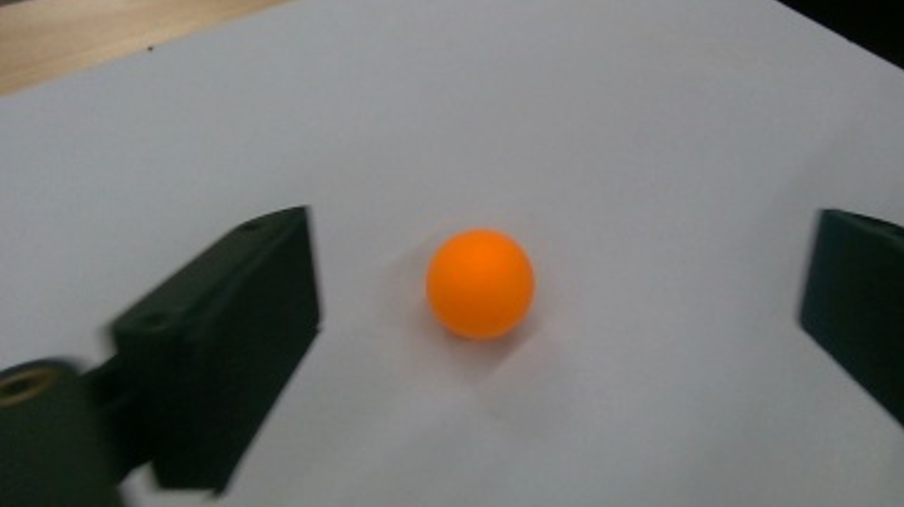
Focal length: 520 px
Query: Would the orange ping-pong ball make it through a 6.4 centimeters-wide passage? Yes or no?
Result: yes
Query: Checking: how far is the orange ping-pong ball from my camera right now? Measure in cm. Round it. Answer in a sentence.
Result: That's 18 centimeters.
